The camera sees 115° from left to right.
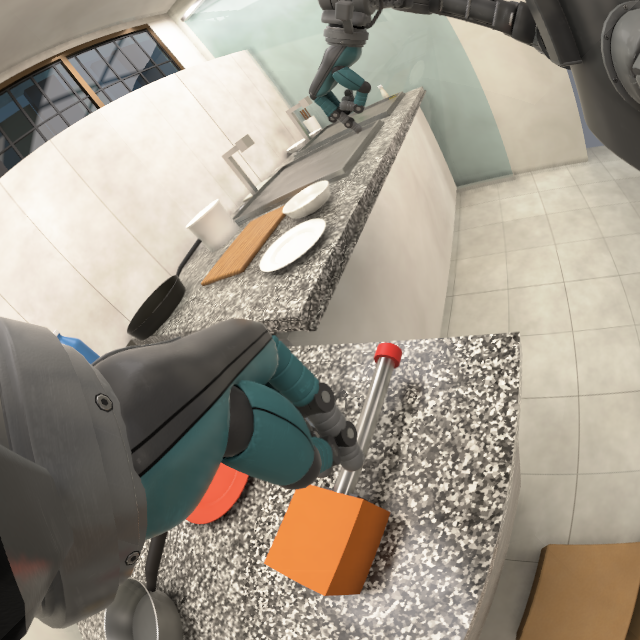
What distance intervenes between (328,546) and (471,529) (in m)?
0.14

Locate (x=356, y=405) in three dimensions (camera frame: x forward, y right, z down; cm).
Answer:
(42.7, 5.0, 11.8)

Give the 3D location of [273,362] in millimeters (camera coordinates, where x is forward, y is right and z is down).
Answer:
(123, -18, 17)

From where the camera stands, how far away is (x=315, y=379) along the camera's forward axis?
0.16 meters

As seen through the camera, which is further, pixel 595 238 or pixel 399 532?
pixel 595 238

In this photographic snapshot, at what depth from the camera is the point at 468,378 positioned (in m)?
0.36

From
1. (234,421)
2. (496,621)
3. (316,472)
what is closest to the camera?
(234,421)

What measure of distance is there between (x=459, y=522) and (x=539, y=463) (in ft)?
2.92

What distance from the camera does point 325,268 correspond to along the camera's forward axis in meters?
0.64

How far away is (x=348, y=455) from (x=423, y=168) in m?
1.75

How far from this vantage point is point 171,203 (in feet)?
4.57

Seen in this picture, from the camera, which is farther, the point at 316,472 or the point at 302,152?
the point at 302,152

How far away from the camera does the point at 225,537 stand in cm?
37.7

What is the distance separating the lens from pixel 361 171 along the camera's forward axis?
3.096 feet

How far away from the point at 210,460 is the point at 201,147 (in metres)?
1.89

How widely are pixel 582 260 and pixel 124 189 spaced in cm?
223.7

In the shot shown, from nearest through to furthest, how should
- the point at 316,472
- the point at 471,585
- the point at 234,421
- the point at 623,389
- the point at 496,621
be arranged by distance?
the point at 234,421 → the point at 316,472 → the point at 471,585 → the point at 496,621 → the point at 623,389

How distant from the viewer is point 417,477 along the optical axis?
1.016ft

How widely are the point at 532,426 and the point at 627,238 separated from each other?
45.92 inches

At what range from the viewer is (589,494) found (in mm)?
645

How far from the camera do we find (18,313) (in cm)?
82.3

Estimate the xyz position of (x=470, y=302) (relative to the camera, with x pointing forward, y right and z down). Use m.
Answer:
(1.482, 0.758, -0.088)
